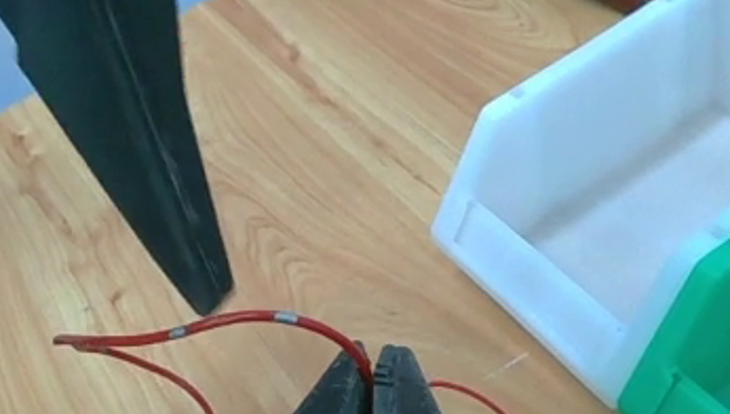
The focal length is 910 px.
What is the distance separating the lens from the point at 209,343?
439 mm

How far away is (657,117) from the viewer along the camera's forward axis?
1.463 feet

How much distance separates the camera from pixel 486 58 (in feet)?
1.77

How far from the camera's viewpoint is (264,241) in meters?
0.48

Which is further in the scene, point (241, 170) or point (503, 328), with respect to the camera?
point (241, 170)

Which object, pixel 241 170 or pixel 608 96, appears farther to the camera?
pixel 241 170

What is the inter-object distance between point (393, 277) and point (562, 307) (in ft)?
0.35

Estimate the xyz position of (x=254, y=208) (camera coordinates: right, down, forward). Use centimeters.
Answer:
(-5.9, 0.1, 49.8)

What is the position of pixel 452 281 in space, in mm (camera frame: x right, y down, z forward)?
(42, 36, 429)

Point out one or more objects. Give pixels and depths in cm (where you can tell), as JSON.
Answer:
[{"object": "white bin", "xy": [690, 172], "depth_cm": 43.8}, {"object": "red cable", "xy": [247, 320]}]

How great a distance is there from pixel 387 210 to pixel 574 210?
0.10m

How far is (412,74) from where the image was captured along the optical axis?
0.54 metres

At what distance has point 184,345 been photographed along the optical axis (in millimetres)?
442

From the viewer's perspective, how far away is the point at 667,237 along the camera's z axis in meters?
0.41

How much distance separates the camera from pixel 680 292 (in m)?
0.31

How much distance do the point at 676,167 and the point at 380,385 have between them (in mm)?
358

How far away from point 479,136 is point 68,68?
24.9 cm

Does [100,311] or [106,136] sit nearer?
[106,136]
